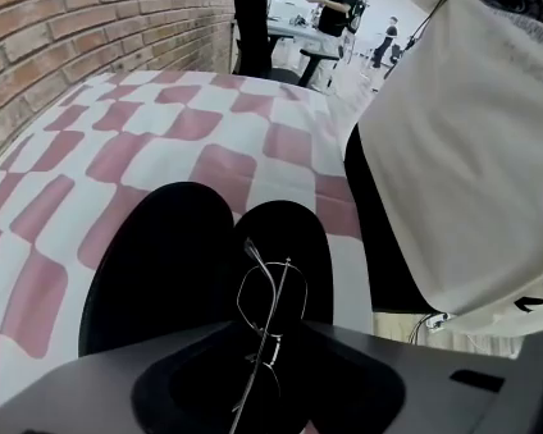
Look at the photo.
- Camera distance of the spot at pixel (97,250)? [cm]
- I'd estimate 13.1cm.
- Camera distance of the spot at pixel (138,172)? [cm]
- I'd estimate 18.3cm.
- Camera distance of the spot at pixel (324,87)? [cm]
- I'd estimate 192.8cm.
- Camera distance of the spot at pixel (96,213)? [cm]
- I'd estimate 14.8cm.
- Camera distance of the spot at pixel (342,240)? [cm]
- I'd estimate 18.4cm.
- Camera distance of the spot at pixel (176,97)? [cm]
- I'd estimate 28.2cm.
